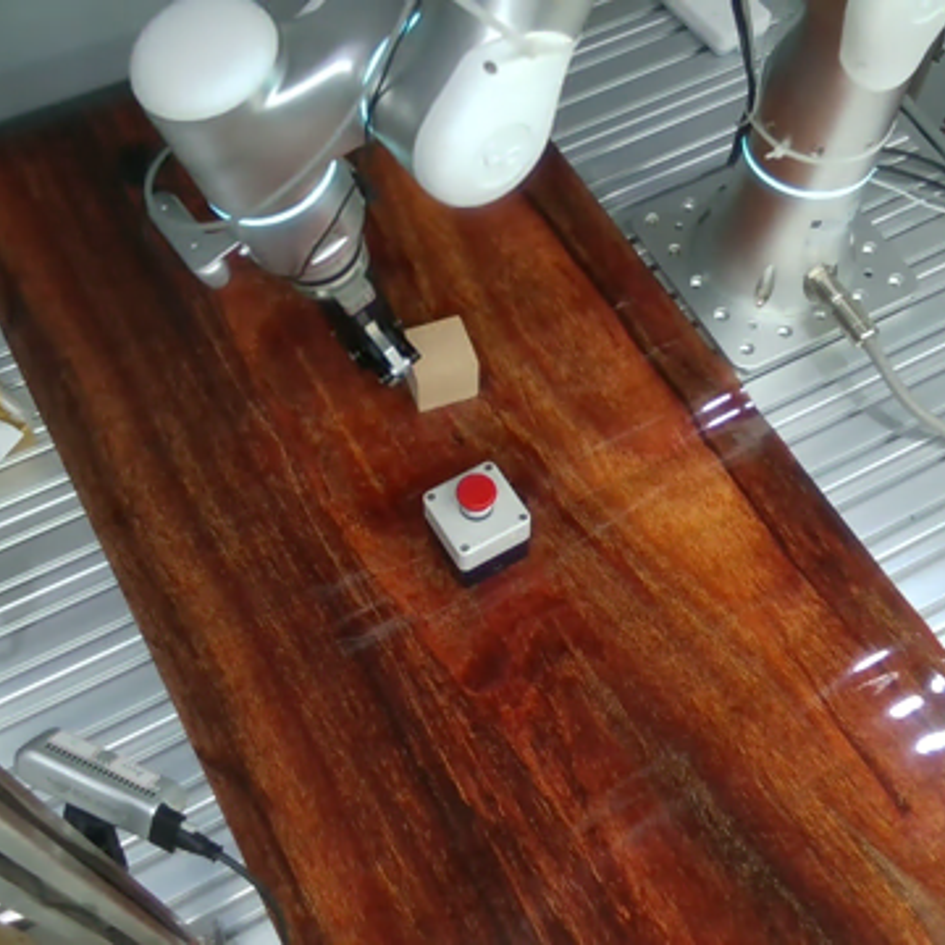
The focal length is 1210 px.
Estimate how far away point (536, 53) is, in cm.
71.2
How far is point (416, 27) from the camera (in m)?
0.745
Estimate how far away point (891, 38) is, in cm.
92.0
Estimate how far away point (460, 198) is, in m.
0.765
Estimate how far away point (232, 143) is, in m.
0.765
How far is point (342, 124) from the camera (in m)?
0.785
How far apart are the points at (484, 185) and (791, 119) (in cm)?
38.5
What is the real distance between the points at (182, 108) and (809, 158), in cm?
55.8
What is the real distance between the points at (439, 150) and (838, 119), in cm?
42.9
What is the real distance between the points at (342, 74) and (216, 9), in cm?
8.4
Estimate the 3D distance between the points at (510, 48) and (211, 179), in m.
0.227
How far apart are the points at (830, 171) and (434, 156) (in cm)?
46.5
